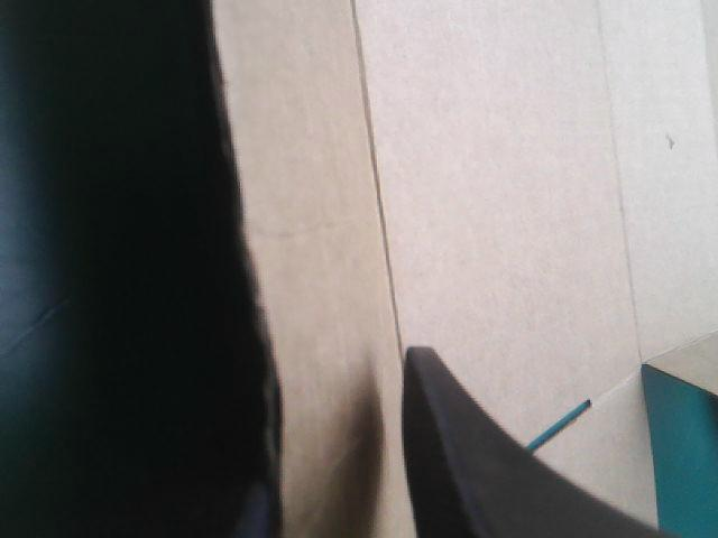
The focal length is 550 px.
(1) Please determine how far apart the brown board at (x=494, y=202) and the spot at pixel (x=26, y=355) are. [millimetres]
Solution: The distance is about 162 mm.
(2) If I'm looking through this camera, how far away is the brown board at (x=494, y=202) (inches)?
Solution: Depth: 8.4 in.
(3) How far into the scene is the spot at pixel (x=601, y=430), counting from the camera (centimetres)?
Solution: Estimated at 25.9 cm.
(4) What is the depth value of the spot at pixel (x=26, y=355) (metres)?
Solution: About 0.108 m from the camera.
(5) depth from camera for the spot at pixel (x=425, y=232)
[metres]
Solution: Approximately 0.189 m.
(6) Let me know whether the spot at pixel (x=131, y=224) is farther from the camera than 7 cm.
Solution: yes
